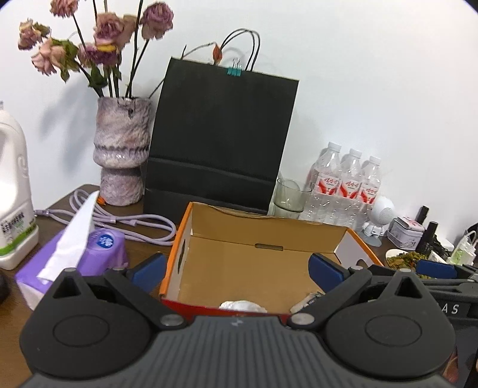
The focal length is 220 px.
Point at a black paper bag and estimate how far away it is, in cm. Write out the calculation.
Location: (221, 143)
Edge pixels: (152, 135), (281, 160)
Size in pixels = √((281 − 152)² + (160 − 135)²) = 131 px
Physical size ≈ 24.9 cm
Depth = focal length × physical size ÷ size in pixels = 220 × 24.9 ÷ 131 = 41.8 cm
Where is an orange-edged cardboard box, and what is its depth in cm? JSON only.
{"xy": [268, 236], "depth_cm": 42.7}
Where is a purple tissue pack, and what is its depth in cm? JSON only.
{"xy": [74, 262], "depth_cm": 17.2}
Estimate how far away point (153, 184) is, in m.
0.424
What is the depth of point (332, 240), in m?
0.441
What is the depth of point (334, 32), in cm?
40.1
